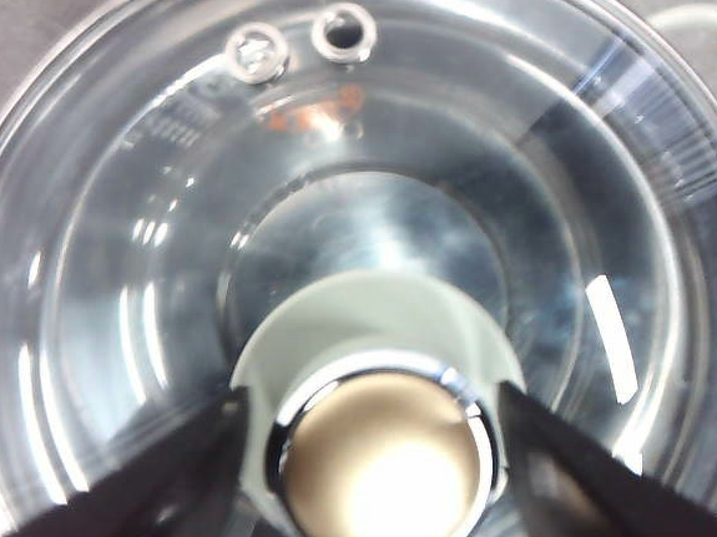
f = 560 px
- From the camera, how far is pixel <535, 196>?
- I'd estimate 9.4 inches.
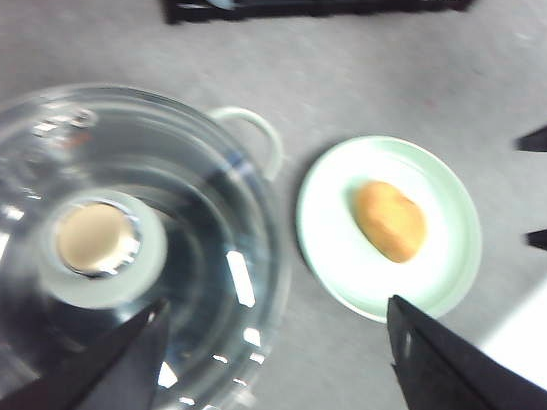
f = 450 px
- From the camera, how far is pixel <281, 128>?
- I'd estimate 20.3 inches.
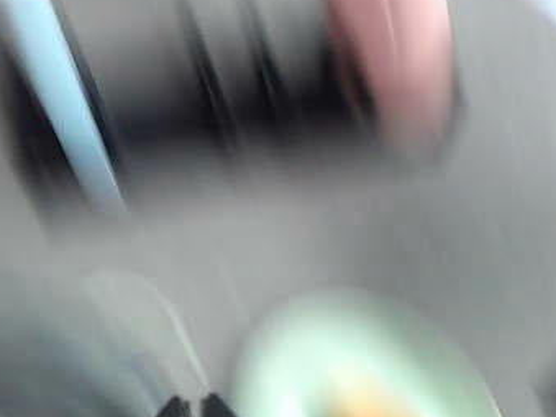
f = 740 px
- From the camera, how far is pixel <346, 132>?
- I'd estimate 29.5 inches.
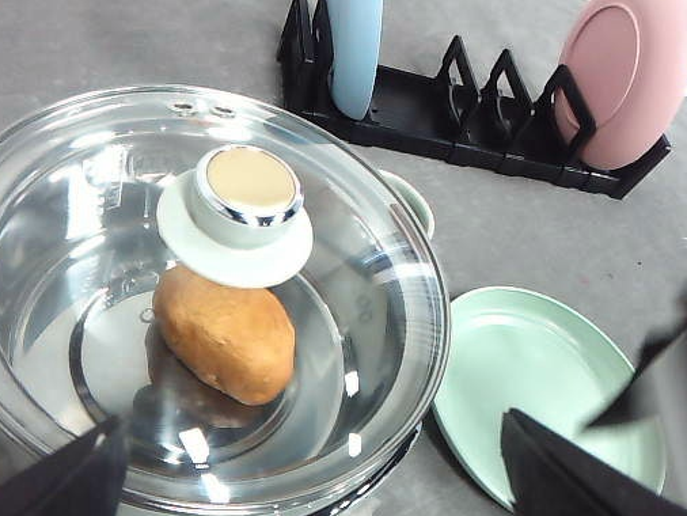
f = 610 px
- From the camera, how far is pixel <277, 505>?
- I'd estimate 9.5 inches.
